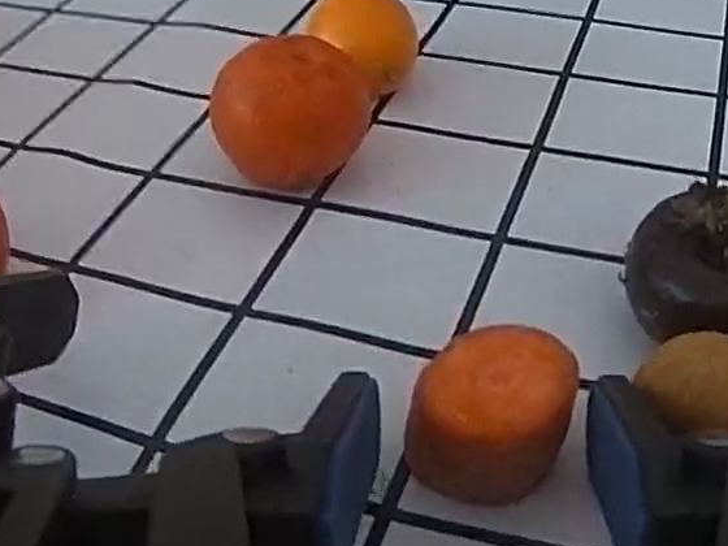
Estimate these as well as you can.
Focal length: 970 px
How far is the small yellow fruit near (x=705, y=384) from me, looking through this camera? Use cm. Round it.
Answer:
The small yellow fruit near (x=705, y=384) sits about 16 centimeters away.
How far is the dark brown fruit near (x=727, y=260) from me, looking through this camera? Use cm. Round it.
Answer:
The dark brown fruit near (x=727, y=260) sits about 18 centimeters away.
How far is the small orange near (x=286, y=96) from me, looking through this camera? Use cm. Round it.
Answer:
The small orange near (x=286, y=96) sits about 23 centimeters away.
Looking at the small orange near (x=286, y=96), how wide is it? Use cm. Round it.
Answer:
Somewhere near 4 centimeters.
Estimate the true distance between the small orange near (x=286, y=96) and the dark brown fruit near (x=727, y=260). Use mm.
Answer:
Best guess: 109 millimeters.
